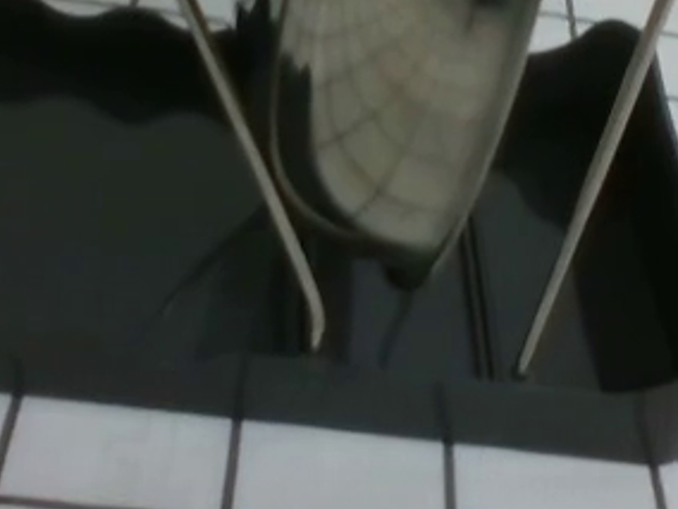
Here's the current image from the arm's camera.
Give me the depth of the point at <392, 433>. About 33.0 centimetres.
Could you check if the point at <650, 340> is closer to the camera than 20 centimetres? no
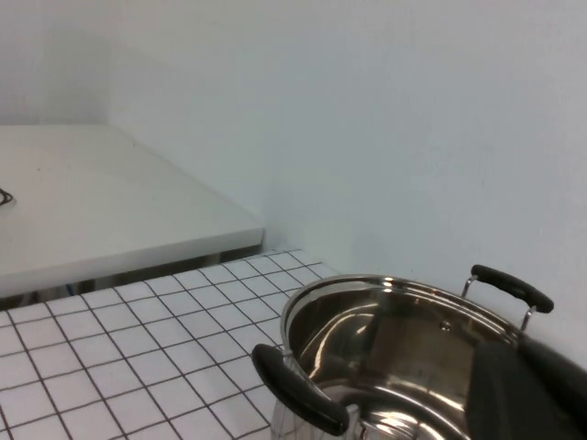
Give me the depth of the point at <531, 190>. About 55.6 centimetres.
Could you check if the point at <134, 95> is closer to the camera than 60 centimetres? no
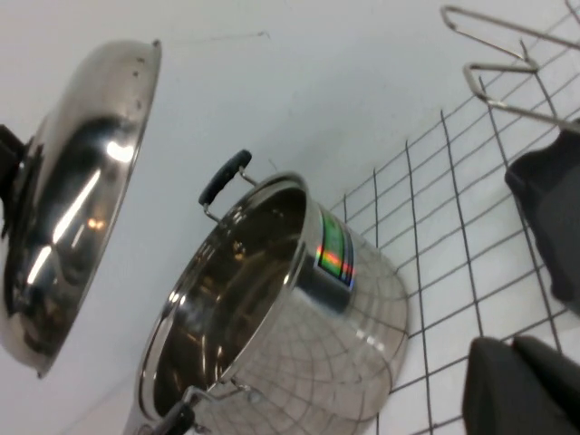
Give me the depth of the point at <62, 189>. About 26.9 centimetres.
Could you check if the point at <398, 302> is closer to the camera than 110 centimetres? yes
